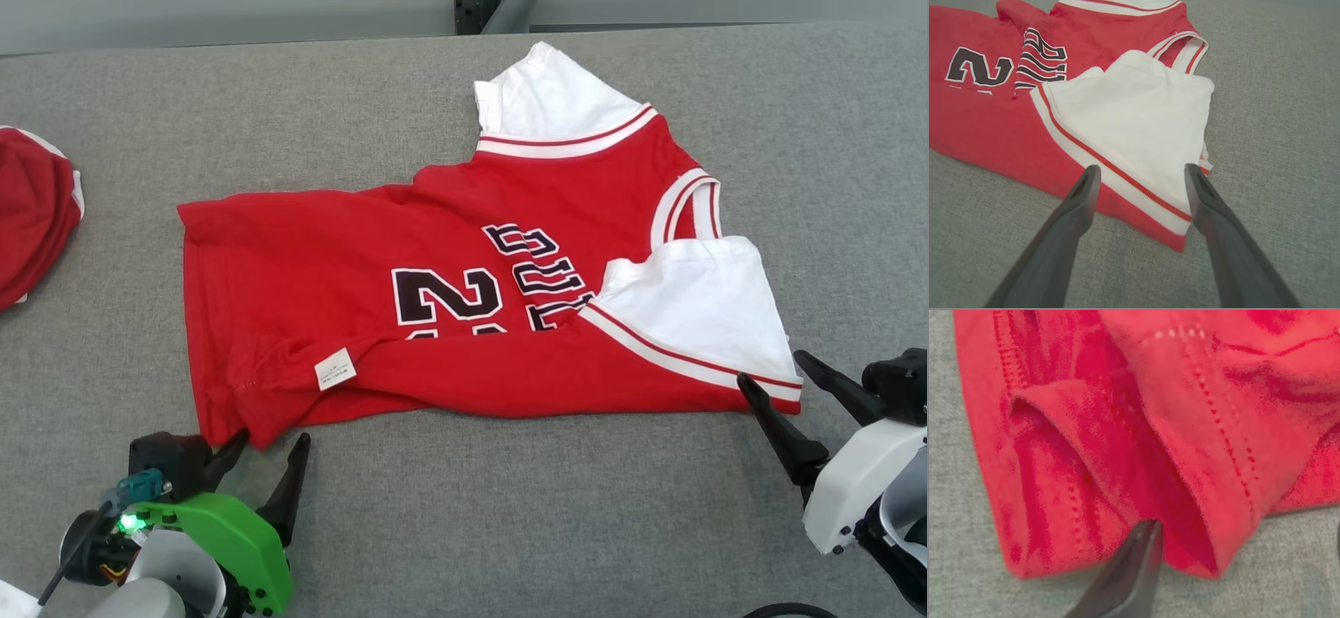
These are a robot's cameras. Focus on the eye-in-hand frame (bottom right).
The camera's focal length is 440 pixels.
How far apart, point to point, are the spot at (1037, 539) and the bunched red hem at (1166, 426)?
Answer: Around 4.4 cm.
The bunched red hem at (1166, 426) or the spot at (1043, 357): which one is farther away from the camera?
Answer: The spot at (1043, 357).
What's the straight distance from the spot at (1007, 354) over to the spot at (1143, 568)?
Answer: Around 8.3 cm.
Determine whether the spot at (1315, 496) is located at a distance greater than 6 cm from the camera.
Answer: Yes.
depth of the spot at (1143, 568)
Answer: Around 8.9 cm.
